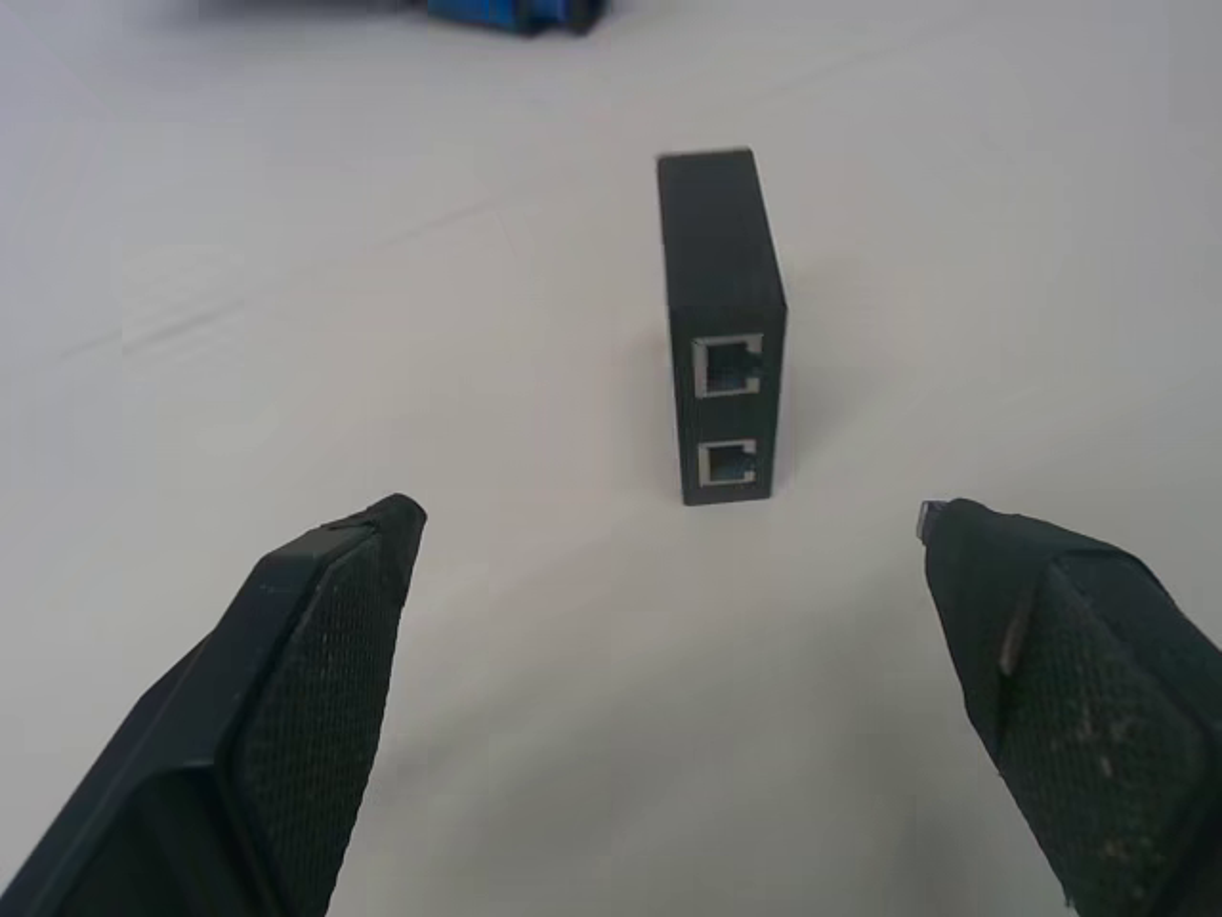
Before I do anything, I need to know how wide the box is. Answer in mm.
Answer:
20 mm.
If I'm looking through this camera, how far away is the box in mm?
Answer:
133 mm.
